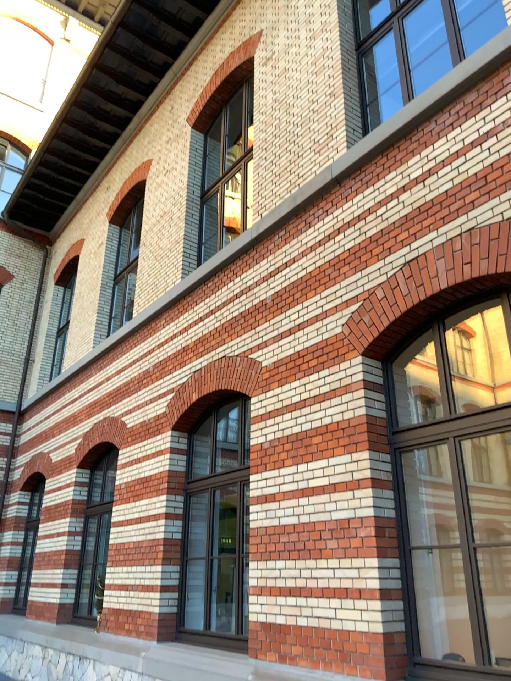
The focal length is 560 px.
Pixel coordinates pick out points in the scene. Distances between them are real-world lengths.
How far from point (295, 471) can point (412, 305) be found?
1.72m

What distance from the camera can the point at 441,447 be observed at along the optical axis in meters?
4.18

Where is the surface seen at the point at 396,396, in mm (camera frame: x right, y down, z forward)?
(1167, 518, 4633)

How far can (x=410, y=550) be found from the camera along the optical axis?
162 inches

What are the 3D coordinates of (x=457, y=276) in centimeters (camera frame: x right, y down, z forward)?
(149, -42, 414)

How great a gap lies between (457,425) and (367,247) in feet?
5.60

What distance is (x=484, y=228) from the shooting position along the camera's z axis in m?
4.00

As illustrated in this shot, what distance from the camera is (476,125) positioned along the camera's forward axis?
4.30m

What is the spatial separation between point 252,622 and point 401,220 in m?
3.67

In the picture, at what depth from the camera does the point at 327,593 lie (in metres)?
4.33

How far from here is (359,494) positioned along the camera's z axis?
4.36 metres

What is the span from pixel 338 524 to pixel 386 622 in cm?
75

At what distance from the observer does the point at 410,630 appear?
396cm

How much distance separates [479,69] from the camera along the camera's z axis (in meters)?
4.34

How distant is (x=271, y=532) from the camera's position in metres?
4.98

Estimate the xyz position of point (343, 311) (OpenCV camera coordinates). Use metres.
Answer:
(0.78, -0.19, 4.94)
